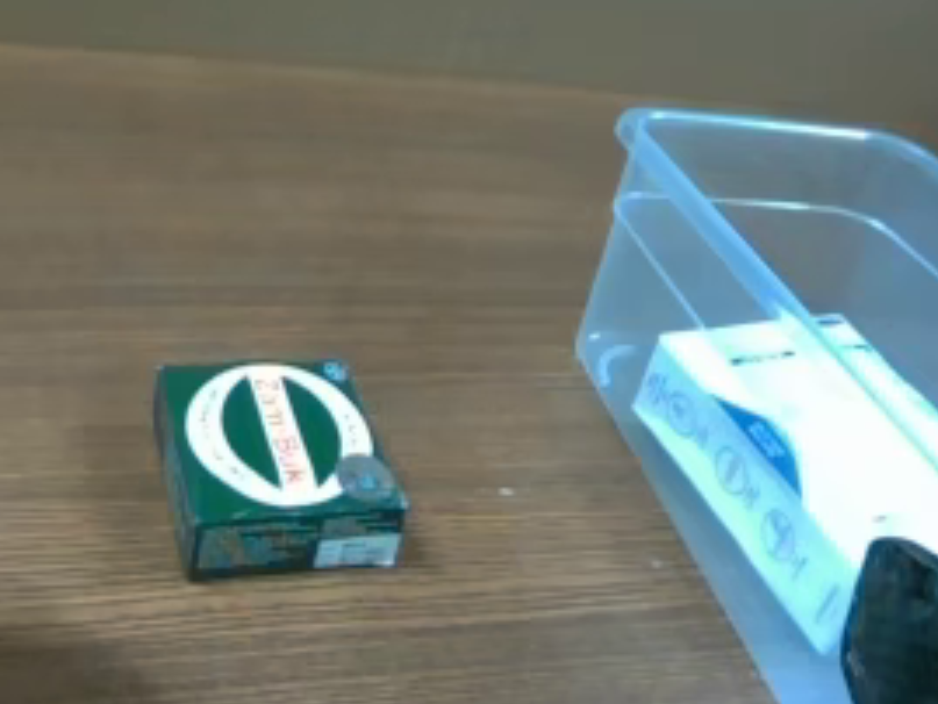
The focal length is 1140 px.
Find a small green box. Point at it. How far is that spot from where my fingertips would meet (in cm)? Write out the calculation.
Where the fingertips would meet: pixel (303, 595), depth ≈ 9.5 cm
Small green box: pixel (287, 500), depth ≈ 31.4 cm
Ahead = object depth − fingertip depth = 31.4 − 9.5 = 21.9 cm
Right of the fingertips ≈ -0.7 cm
Down from the fingertips ≈ 5.1 cm
Total distance = √(ahead² + right² + down²) = √(21.9² + (-0.7)² + 5.1²) = 22.5 cm
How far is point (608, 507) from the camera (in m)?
0.363
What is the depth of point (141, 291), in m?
0.427
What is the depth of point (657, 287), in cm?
37.7
